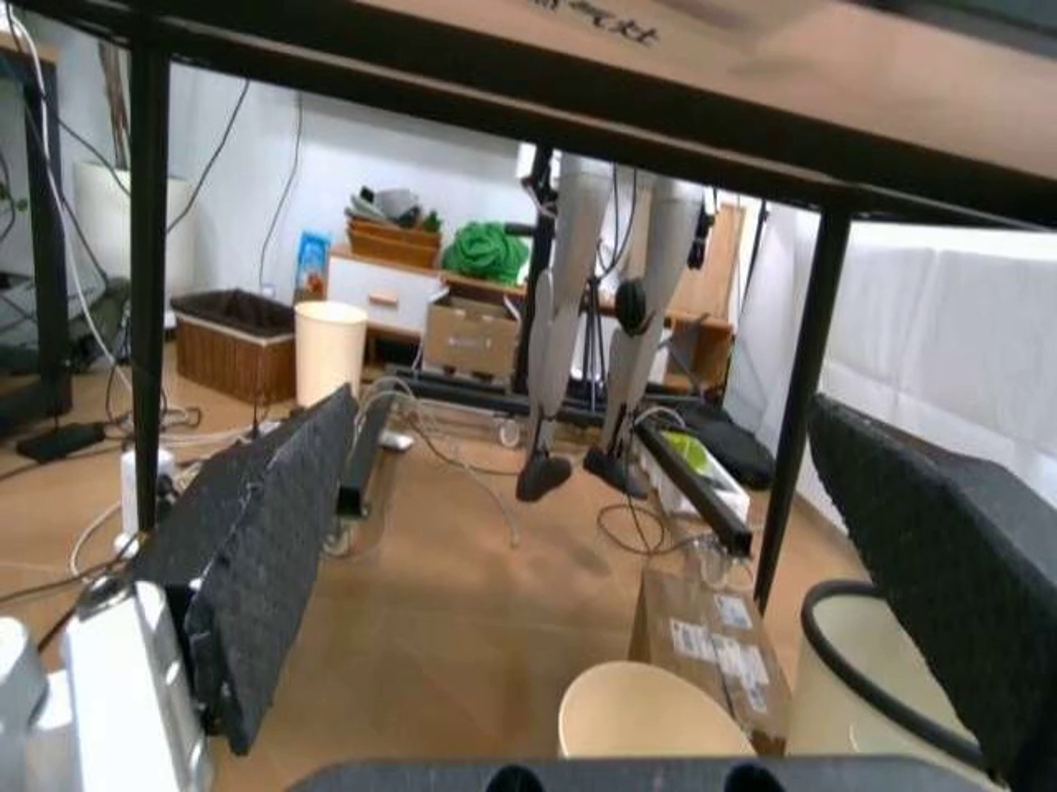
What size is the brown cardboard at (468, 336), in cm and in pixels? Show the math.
Physical size ≈ 36.3 cm
Endpoints: (427, 329), (516, 344)
Size in pixels = sqrt((516 - 427)^2 + (344 - 329)^2) = 90 px
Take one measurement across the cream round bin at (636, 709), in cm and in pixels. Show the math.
Physical size ≈ 20.1 cm
Endpoints: (559, 711), (720, 708)
Size in pixels = sqrt((720 - 559)^2 + (711 - 708)^2) = 161 px
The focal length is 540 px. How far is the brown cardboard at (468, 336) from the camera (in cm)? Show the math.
Distance = focal length * physical size / size in pixels = 540 * 36.3 / 90 = 217.8 cm
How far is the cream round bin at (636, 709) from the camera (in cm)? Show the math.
Distance = focal length * physical size / size in pixels = 540 * 20.1 / 161 = 67.4 cm
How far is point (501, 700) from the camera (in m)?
0.983
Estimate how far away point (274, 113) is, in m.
2.414
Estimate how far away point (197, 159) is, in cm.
242.6
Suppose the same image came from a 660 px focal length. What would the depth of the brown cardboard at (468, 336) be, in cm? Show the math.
Distance = focal length * physical size / size in pixels = 660 * 36.3 / 90 = 266.2 cm
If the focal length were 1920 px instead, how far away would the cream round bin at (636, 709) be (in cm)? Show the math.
Distance = focal length * physical size / size in pixels = 1920 * 20.1 / 161 = 239.7 cm
